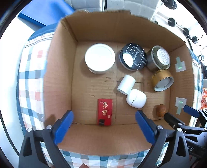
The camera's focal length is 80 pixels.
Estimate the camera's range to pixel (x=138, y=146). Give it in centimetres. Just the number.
10.5
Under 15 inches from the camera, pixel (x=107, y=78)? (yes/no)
Yes
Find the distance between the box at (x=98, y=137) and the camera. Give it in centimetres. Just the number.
14.3
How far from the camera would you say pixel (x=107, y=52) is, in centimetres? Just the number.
16.1
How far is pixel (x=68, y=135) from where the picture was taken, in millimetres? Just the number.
134
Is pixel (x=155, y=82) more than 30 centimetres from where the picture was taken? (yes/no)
No
